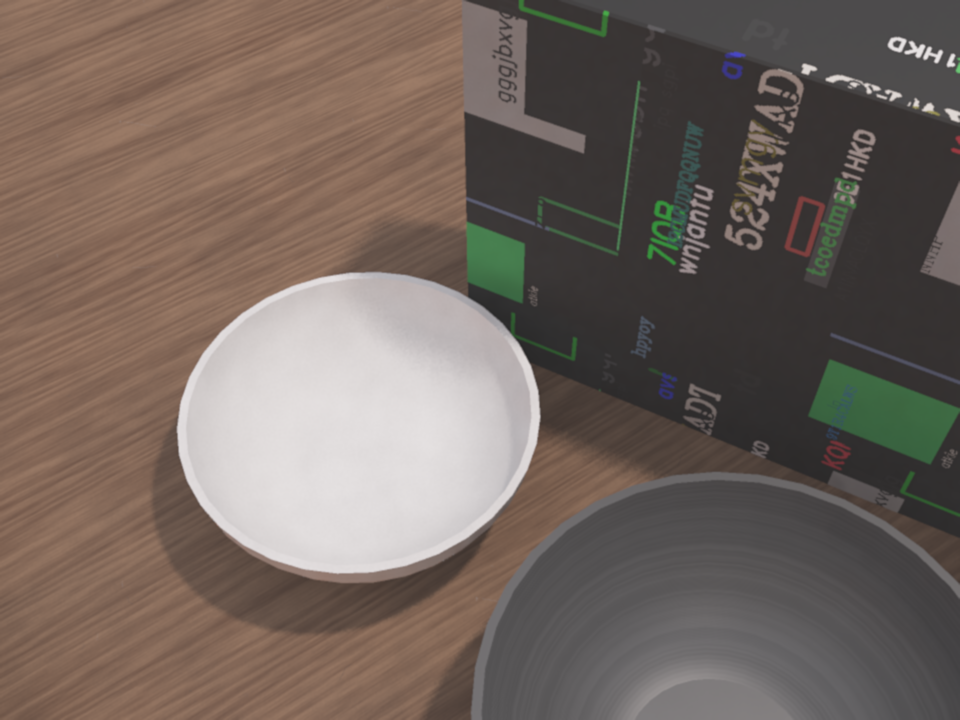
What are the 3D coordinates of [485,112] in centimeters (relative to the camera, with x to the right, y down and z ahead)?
(0.2, -8.3, 40.8)

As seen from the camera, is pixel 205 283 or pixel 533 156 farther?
pixel 205 283

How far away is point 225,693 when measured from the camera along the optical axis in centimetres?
42.4

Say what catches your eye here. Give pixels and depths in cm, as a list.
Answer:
- bowl [359,426]: 48.4 cm

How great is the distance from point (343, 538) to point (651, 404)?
0.133m

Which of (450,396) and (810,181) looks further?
(450,396)

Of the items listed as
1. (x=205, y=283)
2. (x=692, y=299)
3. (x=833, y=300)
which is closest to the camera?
(x=833, y=300)

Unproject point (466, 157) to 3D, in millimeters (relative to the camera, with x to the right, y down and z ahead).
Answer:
(-5, -71, 430)

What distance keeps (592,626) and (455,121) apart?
277mm

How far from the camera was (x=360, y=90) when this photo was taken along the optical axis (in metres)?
0.608

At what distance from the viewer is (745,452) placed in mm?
481

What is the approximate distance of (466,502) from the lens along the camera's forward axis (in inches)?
17.99

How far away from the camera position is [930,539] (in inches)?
18.01

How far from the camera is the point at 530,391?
447 millimetres

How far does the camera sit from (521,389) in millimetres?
458

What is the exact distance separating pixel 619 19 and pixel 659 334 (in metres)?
0.135

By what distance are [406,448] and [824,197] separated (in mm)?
192

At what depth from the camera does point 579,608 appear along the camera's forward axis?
0.412 m
